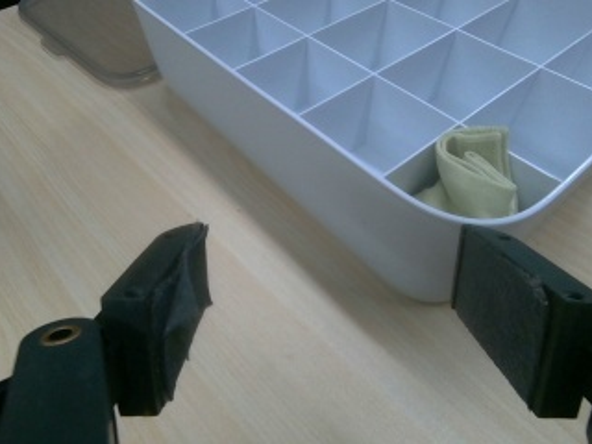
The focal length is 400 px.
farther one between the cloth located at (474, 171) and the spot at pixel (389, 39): the spot at pixel (389, 39)
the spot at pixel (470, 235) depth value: 0.093 m
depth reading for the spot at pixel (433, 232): 0.155 m
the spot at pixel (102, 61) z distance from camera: 0.355 m
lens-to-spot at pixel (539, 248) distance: 0.228 m
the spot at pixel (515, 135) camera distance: 0.271 m
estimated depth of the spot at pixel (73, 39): 0.382 m
